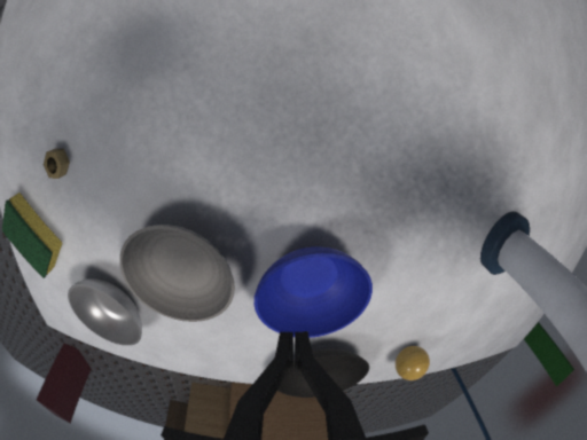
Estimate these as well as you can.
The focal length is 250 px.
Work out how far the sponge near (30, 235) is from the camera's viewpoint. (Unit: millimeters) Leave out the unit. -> 156
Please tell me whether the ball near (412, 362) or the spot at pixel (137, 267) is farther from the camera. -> ball near (412, 362)
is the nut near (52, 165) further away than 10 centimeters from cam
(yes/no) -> Yes
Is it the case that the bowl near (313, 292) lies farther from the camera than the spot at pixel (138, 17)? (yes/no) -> Yes
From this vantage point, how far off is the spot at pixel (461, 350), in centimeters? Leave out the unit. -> 38.2
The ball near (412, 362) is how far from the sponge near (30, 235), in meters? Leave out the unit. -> 0.513
